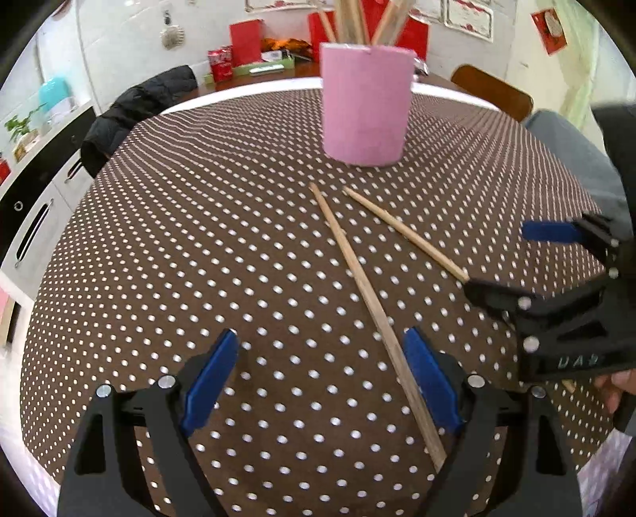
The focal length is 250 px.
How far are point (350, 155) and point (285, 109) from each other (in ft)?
0.602

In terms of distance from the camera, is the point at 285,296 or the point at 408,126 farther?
the point at 408,126

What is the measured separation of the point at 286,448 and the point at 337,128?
23.0cm

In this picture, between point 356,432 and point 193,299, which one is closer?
point 356,432

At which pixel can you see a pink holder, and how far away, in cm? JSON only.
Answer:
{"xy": [365, 103], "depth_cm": 16.1}

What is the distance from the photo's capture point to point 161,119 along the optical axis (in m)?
0.333

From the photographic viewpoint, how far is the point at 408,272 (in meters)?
0.145

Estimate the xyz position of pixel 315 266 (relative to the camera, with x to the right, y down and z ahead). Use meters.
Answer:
(-0.002, 0.000, 0.149)

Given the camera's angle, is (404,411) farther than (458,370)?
Yes

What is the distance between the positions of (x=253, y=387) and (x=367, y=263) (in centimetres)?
9.7

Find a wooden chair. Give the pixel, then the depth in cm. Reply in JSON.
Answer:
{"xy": [493, 93], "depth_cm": 51.3}

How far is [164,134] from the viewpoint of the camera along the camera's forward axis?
298 millimetres

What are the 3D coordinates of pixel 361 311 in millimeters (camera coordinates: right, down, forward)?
(23, 25, 131)

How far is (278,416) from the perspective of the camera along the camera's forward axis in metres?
0.101

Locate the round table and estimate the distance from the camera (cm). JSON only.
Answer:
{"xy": [158, 238], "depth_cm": 16.7}

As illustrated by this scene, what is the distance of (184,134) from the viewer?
285 millimetres

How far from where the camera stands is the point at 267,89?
380 mm

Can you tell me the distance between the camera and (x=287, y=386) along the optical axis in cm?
10.9

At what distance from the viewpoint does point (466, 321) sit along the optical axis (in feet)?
0.409

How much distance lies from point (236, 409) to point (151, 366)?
60 millimetres
